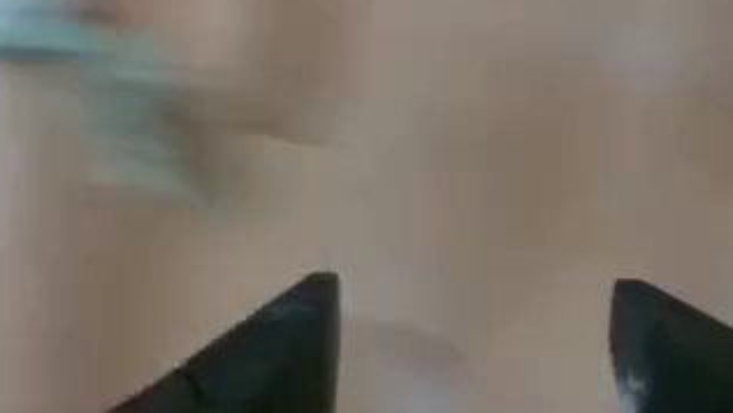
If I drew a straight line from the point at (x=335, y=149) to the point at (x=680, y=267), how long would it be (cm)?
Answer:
9.3 cm.
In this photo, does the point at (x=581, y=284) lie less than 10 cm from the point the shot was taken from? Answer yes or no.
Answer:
No.
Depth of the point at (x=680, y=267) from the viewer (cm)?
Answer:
18.6 cm.
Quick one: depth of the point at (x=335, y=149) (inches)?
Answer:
7.7 in.
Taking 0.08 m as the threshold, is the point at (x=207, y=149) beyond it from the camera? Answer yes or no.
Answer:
Yes.
